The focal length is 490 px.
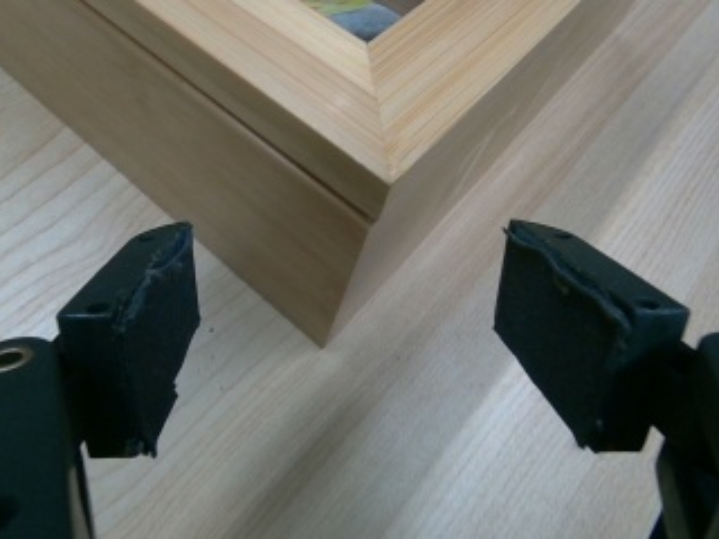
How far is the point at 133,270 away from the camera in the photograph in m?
0.080

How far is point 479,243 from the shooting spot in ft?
0.605

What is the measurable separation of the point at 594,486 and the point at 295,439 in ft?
0.298

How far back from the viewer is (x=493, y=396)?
15.8cm

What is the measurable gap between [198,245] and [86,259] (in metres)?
0.037

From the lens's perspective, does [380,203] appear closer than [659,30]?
Yes

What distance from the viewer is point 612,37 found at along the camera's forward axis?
25.6 centimetres

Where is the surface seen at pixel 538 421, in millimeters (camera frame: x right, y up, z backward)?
(55, -48, -158)

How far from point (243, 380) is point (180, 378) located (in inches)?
0.74

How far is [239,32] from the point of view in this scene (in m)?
0.093

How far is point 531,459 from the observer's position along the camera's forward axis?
0.498 feet

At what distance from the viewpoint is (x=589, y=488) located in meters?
0.151

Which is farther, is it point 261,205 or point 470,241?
point 470,241

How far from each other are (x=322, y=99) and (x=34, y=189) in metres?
0.129

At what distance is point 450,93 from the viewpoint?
0.096 meters

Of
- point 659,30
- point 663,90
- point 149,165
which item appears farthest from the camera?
point 659,30

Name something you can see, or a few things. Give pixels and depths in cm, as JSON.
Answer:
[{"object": "box", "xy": [290, 102], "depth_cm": 8.8}]

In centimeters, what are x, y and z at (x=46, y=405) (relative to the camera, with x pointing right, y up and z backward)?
(-3.9, -1.7, -5.8)
